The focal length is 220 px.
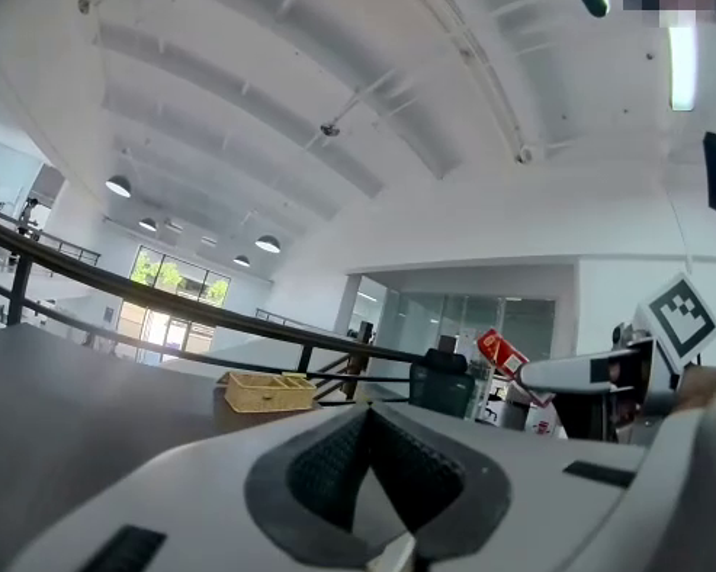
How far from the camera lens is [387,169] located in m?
3.37

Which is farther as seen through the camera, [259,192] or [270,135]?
[259,192]

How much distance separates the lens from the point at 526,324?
318.2 cm

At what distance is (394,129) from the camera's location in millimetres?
2304

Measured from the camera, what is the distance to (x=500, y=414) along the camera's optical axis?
11.893ft

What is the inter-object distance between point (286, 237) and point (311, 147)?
3598 millimetres

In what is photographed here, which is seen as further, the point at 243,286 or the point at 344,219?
the point at 243,286

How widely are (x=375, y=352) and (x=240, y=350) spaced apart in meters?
1.60

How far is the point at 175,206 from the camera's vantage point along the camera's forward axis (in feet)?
16.12

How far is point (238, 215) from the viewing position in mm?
5563

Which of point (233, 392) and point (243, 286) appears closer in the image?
point (233, 392)

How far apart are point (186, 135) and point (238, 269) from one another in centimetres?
377.8

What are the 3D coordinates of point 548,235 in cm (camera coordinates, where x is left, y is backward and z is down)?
(-177.3, -162.6, -49.0)

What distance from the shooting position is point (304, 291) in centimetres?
538.0

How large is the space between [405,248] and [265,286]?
486.1 centimetres

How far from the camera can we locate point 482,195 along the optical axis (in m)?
2.30

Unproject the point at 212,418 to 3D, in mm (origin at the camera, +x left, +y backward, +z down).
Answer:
(404, -482, 362)

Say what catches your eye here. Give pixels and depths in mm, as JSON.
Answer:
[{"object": "red packet", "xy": [498, 352], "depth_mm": 175}]
